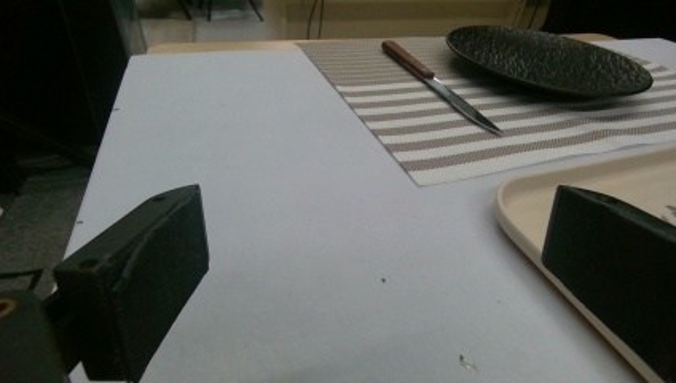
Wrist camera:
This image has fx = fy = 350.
Along the viewing direction, how far away is the spot at pixel [158, 259]?
around 0.069 m

Give me the range from the camera to the spot at pixel [466, 219].
around 0.198 m

Estimate the camera's range to the spot at pixel [469, 356].
around 0.137 m

